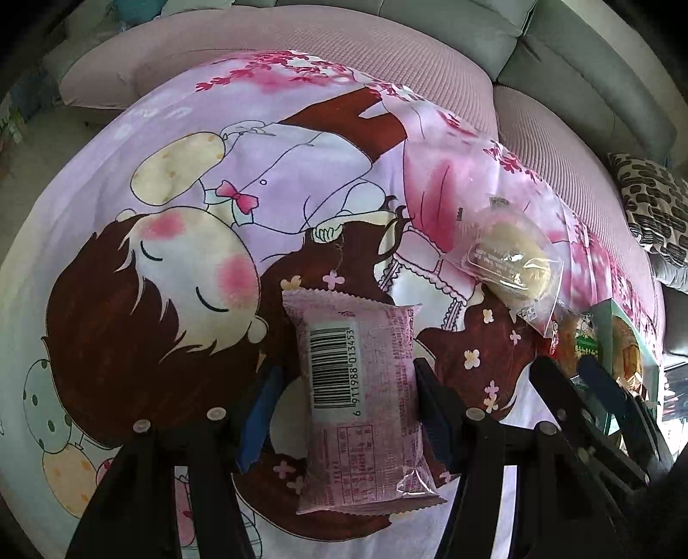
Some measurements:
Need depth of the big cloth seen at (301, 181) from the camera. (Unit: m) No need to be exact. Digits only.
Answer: 0.14
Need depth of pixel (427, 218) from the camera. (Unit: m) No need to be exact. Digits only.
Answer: 0.16
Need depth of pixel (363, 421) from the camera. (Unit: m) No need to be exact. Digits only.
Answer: 0.09
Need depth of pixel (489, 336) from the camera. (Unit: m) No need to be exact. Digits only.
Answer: 0.15
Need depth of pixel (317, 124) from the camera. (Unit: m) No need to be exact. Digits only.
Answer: 0.17
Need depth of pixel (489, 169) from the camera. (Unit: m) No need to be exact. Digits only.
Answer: 0.20
